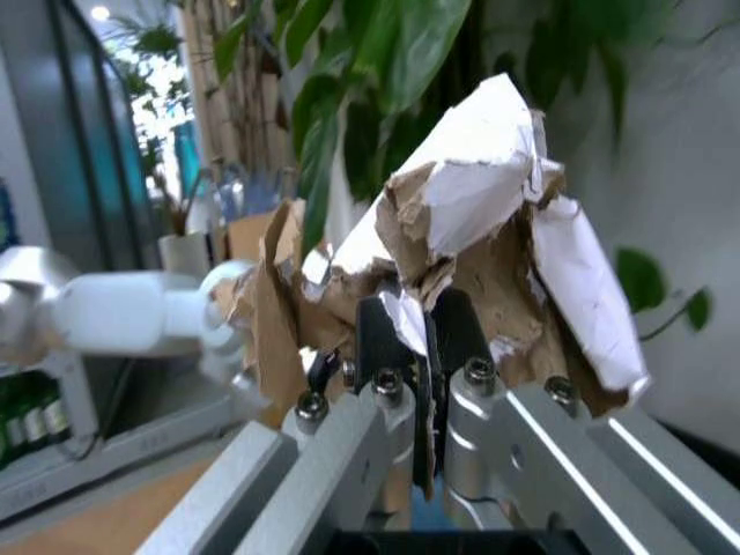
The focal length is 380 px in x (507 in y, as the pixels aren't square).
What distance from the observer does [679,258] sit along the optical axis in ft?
2.518

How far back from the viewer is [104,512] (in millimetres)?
1024

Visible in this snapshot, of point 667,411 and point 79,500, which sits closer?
point 667,411

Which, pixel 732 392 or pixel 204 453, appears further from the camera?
pixel 204 453

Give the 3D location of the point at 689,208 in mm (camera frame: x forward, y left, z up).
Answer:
(735, -647, 105)

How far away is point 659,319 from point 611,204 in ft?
0.724

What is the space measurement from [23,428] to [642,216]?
1764 mm

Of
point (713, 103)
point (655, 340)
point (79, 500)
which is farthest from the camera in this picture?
point (79, 500)

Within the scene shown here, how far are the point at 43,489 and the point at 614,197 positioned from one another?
1.648 meters

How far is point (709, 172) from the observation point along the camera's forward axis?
2.288ft

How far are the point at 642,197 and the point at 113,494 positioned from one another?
1507 mm

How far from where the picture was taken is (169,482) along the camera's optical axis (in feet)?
3.583

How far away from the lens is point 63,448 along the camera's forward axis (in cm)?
114.7

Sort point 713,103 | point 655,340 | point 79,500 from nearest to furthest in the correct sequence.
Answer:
point 713,103, point 655,340, point 79,500

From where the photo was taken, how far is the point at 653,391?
85.7 centimetres

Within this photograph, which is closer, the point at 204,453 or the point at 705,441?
the point at 705,441

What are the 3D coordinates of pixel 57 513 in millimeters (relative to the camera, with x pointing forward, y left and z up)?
(1049, 882, -503)

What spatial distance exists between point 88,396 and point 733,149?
5.420 ft

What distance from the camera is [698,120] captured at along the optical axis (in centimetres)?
69.8

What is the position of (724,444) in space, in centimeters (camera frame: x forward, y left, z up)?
(75.7, -73.7, -25.6)

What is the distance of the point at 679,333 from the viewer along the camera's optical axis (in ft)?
2.604

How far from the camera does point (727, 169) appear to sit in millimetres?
674

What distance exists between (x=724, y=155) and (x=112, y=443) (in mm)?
1597
